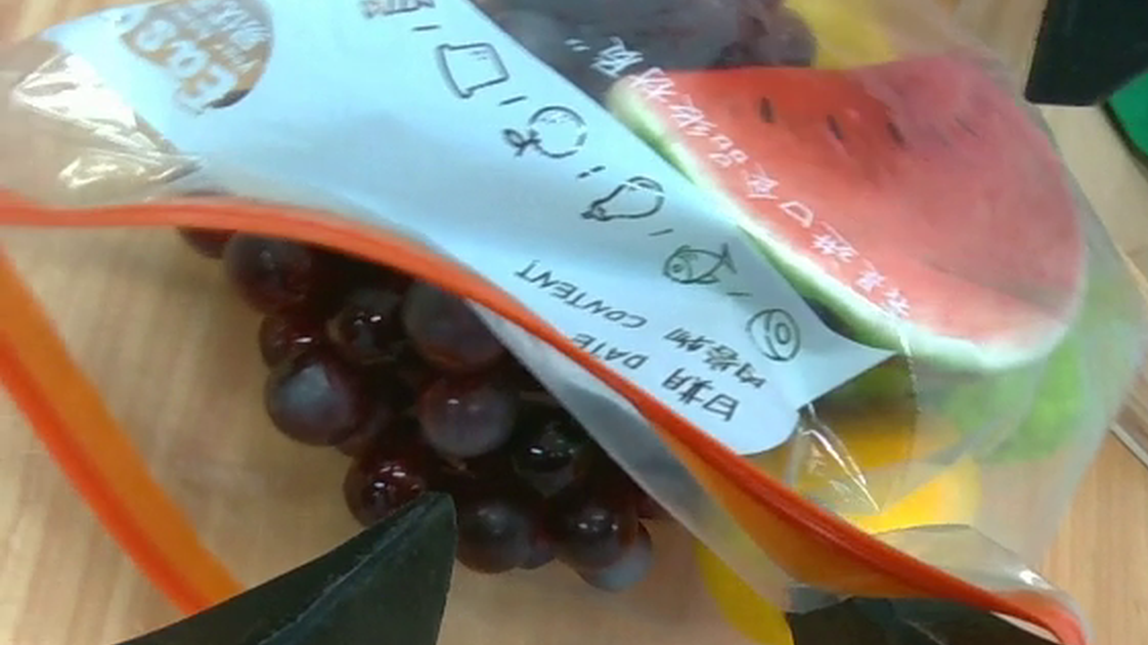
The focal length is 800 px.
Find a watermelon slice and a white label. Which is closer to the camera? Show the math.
Watermelon slice: pixel (903, 187), depth: about 15.8 cm
White label: pixel (361, 95), depth: about 12.2 cm
Comparison: 12.2 < 15.8
Closer: white label
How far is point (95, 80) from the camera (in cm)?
11.8
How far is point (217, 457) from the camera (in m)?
0.175
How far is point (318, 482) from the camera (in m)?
0.187
